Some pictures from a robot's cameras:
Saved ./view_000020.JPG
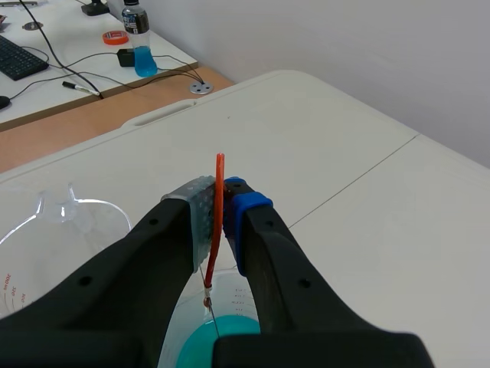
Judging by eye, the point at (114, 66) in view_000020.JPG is 0.99 meters from the camera.
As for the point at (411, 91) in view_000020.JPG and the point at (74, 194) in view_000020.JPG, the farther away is the point at (411, 91) in view_000020.JPG.
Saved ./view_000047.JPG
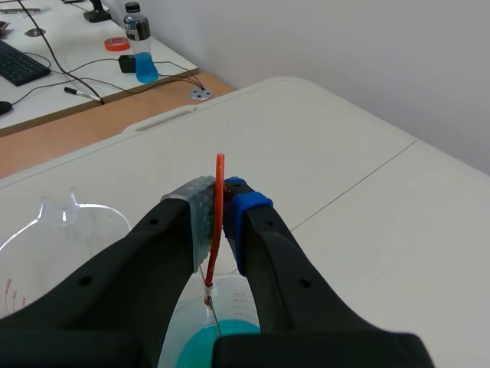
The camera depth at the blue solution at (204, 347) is 0.22 meters.
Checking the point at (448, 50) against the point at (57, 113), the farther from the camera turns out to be the point at (57, 113).
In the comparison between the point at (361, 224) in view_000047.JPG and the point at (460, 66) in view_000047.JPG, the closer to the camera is the point at (361, 224) in view_000047.JPG.
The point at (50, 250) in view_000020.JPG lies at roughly 0.23 meters from the camera.
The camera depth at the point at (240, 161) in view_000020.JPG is 0.39 meters.
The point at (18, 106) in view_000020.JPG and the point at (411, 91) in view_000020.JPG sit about 0.98 meters from each other.
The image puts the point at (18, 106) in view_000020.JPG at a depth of 0.82 meters.
